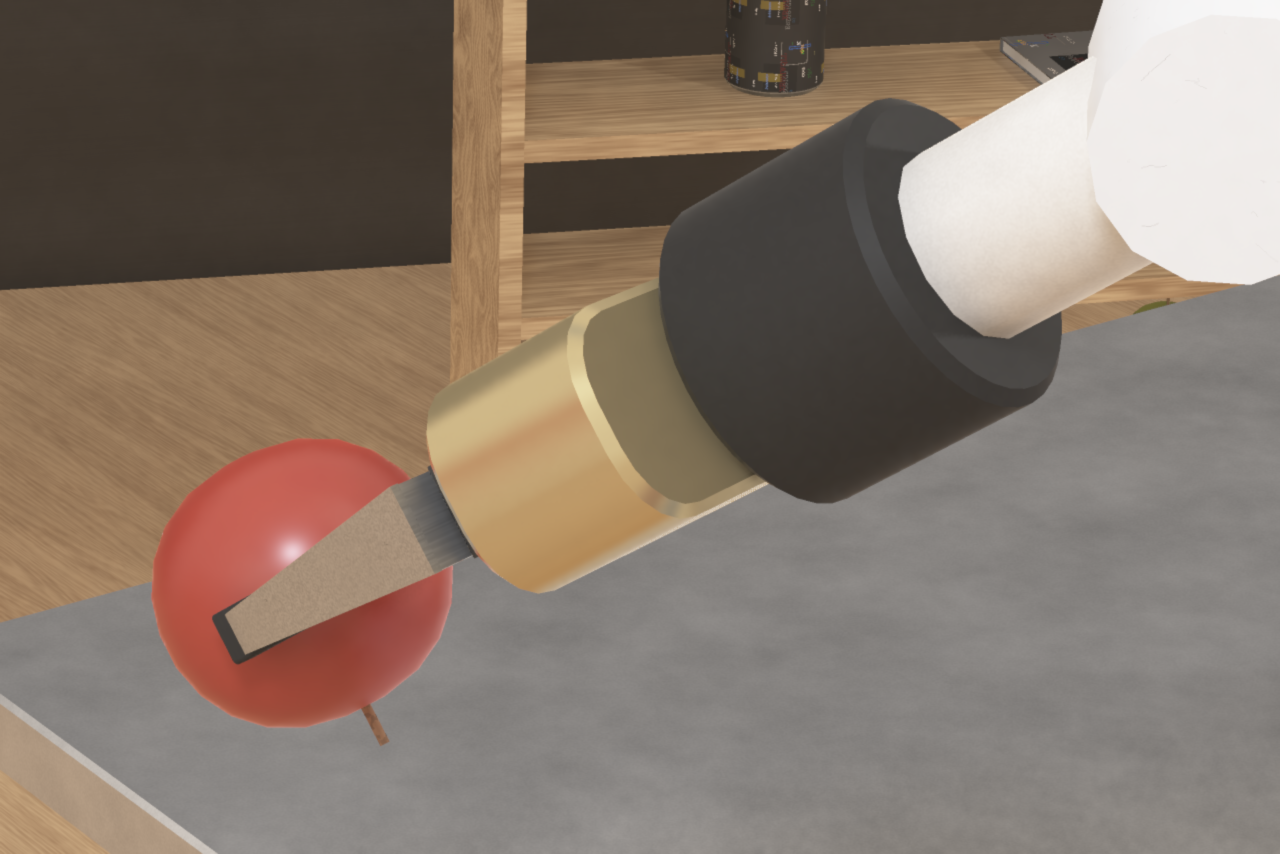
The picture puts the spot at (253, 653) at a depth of 1.025 m.
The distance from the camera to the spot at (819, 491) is 0.972 m.
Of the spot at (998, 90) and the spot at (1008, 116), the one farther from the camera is the spot at (998, 90).
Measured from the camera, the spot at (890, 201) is 0.943 m away.
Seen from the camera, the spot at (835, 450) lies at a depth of 0.957 m.
